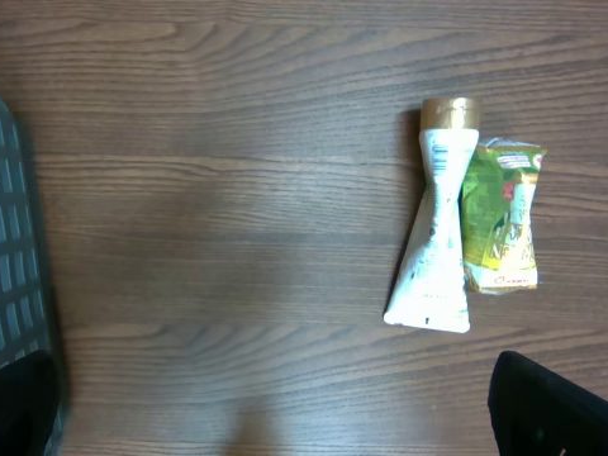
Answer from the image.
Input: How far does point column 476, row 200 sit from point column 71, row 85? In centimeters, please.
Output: 38.6 cm
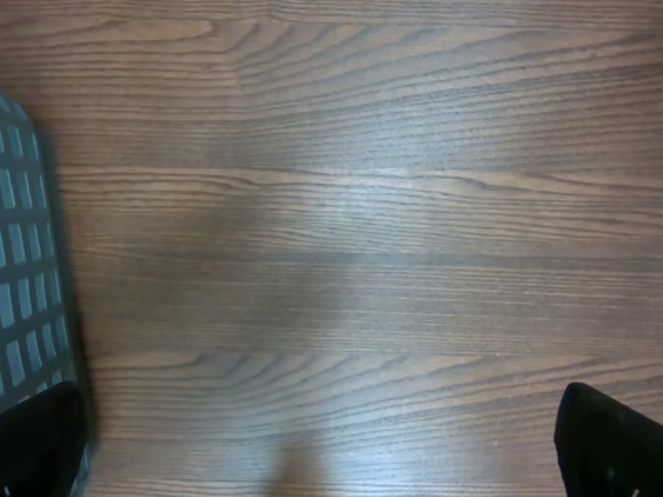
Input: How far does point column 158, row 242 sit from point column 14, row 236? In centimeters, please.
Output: 11.4 cm
